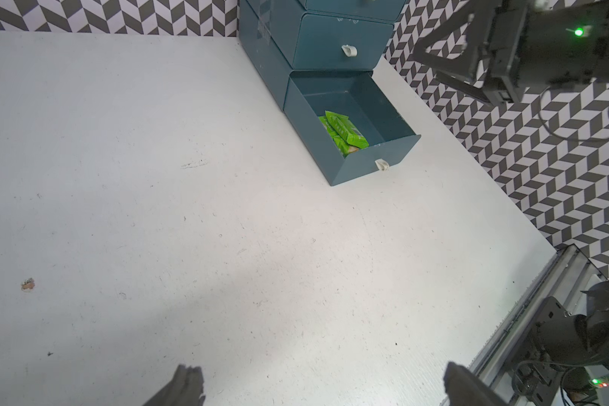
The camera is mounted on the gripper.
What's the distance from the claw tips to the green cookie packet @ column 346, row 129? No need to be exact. I estimate 43 cm.
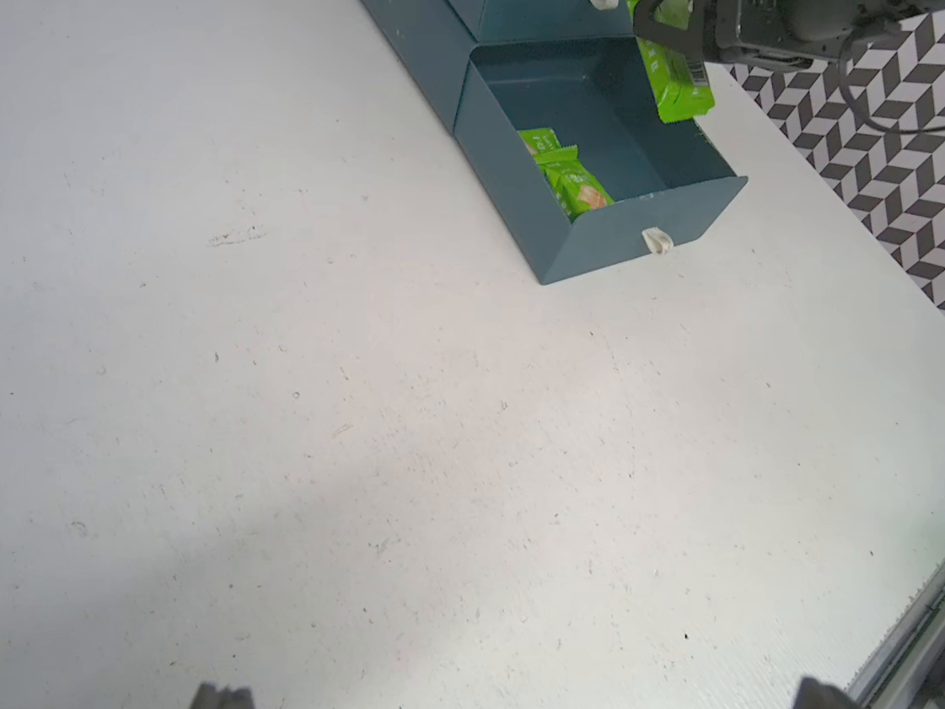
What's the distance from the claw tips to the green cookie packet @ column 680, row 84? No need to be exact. I estimate 36 cm.
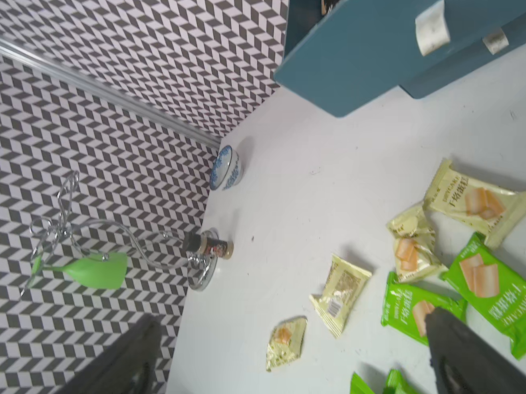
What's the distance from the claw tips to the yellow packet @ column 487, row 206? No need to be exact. I estimate 23 cm.
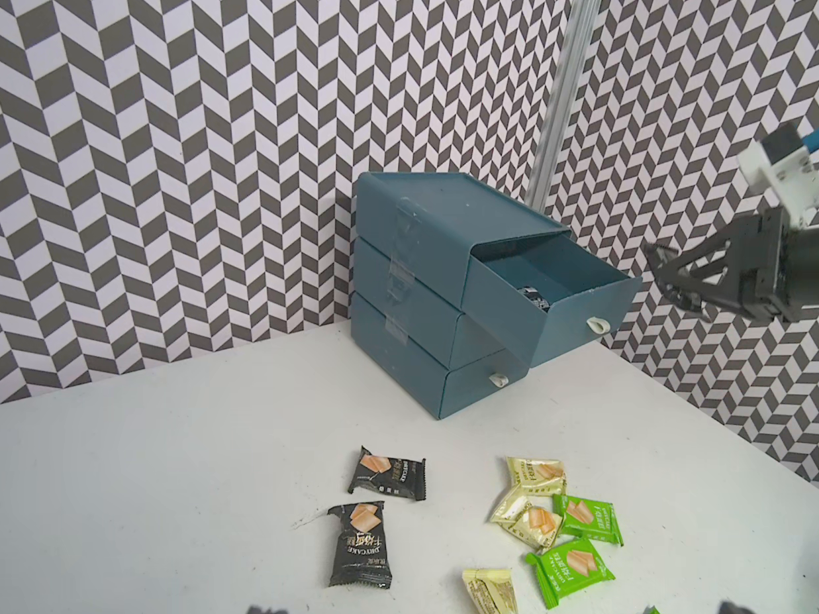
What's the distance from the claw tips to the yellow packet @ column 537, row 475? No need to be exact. I estimate 45 cm.
